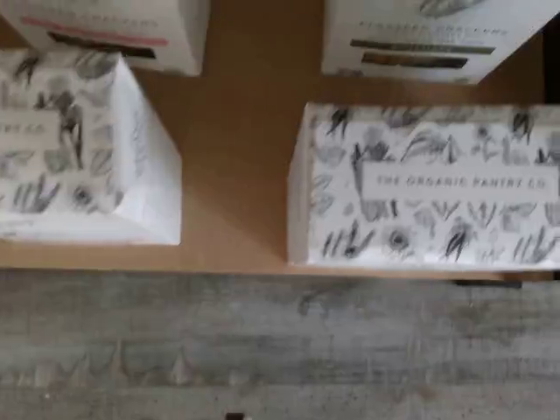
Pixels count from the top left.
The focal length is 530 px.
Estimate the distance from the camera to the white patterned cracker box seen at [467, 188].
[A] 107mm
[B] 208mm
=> [B]
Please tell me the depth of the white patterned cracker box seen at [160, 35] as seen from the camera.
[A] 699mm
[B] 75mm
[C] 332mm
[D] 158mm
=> [C]
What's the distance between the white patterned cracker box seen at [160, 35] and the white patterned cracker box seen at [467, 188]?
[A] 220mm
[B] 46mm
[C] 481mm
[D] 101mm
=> [A]
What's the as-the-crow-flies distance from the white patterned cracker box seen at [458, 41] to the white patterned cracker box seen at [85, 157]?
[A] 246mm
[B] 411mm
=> [A]
